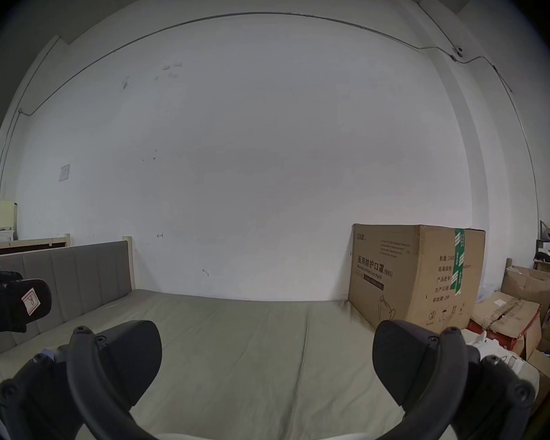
Question: So how far away from us is the spot at pixel (229, 270) in this picture in centimetres? No need to be exact. Digits only.
Answer: 113

Question: What's the range from the camera to the spot at pixel (118, 182) in centimetres? No need to be exact. Digits only.
Answer: 112

Question: From the camera, how far is the spot at pixel (239, 239) in centimetres? No need to be exact. Digits only.
Answer: 113

Question: Camera distance of the spot at pixel (289, 112) in centimetres? No need to be exact. Digits only.
Answer: 116

Question: Find the distance between the spot at pixel (244, 141) and the camera. Measure in centimetres. No need to be exact. Digits only.
Answer: 115

Question: how far away is the spot at pixel (342, 290) from the camera in this shot
Measure in centimetres. No need to be exact. Digits only.
Answer: 114

Question: I'd like the distance from the camera to the spot at pixel (180, 162). Measure in centimetres. No need to be exact. Digits only.
Answer: 114

Question: Taking depth into account, what's the distance between the spot at pixel (289, 112) and the spot at pixel (118, 182) in centimetres? No need to be exact. Digits only.
Answer: 136

